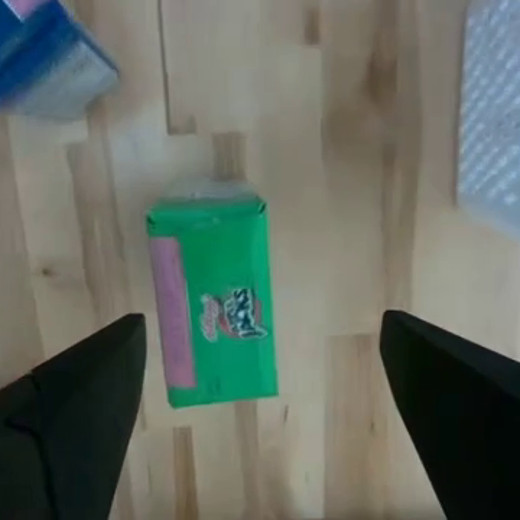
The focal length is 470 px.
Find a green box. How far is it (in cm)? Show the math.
Pixel: (208, 224)
Endpoints: (157, 300), (271, 287)
Size in the image = sqrt((271 - 157)^2 + (300 - 287)^2) = 115 px
Actual size ≈ 3.9 cm
Distance from the camera = focal length * actual size / size in the image = 470 * 3.9 / 115 = 15.9 cm
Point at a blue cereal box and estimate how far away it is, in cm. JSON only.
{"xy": [19, 55], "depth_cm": 14.2}
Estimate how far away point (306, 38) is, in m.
0.255
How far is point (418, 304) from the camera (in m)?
0.296
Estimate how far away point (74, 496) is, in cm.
7.0
